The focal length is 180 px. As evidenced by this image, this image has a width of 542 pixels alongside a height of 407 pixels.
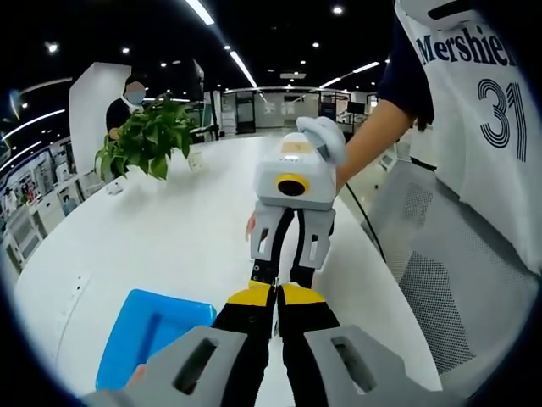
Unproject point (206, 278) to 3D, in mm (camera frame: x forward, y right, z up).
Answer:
(246, -104, -115)

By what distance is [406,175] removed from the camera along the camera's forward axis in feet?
0.893

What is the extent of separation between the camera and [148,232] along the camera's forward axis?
0.345m

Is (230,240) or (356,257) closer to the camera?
(356,257)

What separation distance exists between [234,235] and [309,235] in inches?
8.10

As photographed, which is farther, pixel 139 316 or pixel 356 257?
pixel 356 257

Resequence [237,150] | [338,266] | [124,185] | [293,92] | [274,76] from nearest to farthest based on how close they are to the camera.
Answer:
[338,266] < [124,185] < [237,150] < [274,76] < [293,92]

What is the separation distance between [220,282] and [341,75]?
20.062ft

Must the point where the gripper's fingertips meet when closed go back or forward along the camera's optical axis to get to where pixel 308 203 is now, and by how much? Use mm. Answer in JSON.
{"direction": "forward", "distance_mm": 55}

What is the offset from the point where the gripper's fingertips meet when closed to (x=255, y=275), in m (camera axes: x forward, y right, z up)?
(0.050, -0.021, -0.012)

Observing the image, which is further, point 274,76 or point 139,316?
point 274,76

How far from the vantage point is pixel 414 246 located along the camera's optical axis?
0.793 ft

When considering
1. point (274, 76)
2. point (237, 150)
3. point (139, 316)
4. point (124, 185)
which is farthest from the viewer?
point (274, 76)

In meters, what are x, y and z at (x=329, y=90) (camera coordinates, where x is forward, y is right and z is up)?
(5.110, 1.945, 3.985)

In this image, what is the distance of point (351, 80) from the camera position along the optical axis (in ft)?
14.466

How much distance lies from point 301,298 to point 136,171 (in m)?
1.220

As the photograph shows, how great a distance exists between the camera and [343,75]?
4146 millimetres

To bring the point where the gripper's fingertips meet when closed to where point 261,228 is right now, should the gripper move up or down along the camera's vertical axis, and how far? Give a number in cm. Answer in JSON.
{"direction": "up", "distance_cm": 3.3}

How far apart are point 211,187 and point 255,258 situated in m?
0.442

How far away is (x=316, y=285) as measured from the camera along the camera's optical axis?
0.232 m

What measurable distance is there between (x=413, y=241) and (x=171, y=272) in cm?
43.0

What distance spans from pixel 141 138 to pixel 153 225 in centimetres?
26.7

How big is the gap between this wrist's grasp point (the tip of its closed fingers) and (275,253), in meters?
0.064

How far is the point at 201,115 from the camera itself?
4.925 ft

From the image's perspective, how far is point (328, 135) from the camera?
0.149 meters

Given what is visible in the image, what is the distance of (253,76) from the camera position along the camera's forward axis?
14.988ft

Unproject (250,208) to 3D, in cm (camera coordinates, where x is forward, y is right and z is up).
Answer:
(43.8, -5.7, -0.9)
